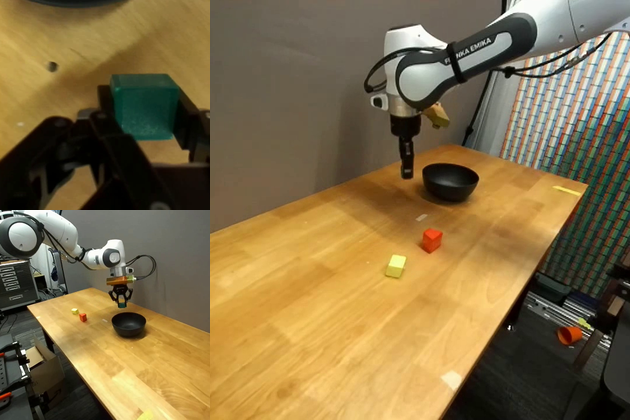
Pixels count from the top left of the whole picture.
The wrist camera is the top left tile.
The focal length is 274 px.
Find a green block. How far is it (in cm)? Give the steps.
Location: (147, 109)
Edge pixels: (144, 74), (145, 140)
Size in pixels = sqrt((145 - 144)**2 + (140 - 74)**2) = 66 px
Physical size ~ 3.9 cm
Distance = focal length * physical size / size in pixels = 274 * 3.9 / 66 = 16.2 cm
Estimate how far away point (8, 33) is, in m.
0.243
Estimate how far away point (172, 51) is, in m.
0.231
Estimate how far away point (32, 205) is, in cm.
8.3
